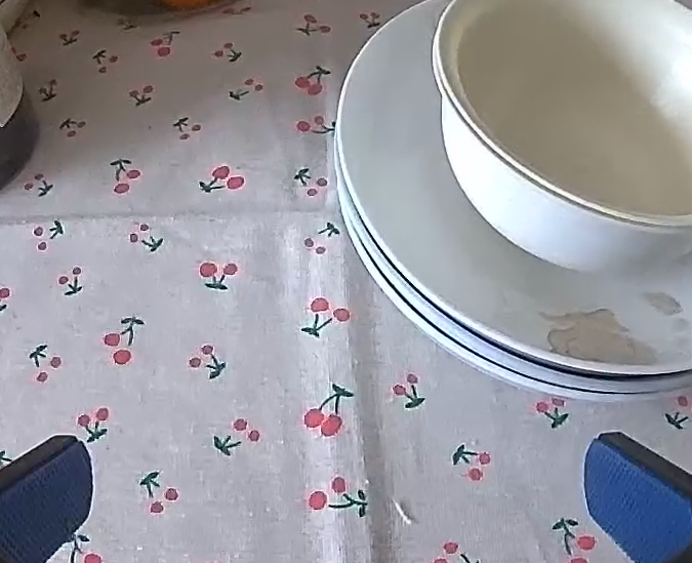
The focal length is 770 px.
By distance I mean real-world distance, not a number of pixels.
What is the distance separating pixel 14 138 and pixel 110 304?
0.09m

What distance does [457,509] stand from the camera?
0.23 metres

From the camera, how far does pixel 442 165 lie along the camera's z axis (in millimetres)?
263

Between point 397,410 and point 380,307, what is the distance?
40 millimetres

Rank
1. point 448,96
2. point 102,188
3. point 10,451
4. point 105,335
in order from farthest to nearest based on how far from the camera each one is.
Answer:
point 102,188 → point 105,335 → point 10,451 → point 448,96

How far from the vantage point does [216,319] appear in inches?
10.32

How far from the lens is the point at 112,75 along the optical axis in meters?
0.33

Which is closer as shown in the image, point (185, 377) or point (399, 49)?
point (185, 377)

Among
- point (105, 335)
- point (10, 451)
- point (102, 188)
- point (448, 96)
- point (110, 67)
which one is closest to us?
point (448, 96)

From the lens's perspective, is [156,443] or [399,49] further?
[399,49]

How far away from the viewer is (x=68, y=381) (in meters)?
0.25

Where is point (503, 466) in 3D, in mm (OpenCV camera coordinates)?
(50, 59, 234)

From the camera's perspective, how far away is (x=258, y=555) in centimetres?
21.6

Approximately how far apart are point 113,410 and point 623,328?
0.17 metres

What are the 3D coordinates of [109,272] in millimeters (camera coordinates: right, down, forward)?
(-87, -3, 273)

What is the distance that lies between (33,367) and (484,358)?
0.502ft

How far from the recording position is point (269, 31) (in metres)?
0.35

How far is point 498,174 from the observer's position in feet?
0.66

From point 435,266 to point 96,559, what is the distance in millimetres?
137

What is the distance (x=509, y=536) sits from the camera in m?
0.22

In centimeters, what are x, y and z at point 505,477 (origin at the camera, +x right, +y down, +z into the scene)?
(5.0, 6.2, 23.2)

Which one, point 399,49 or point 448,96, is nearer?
point 448,96

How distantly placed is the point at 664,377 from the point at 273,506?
0.12m
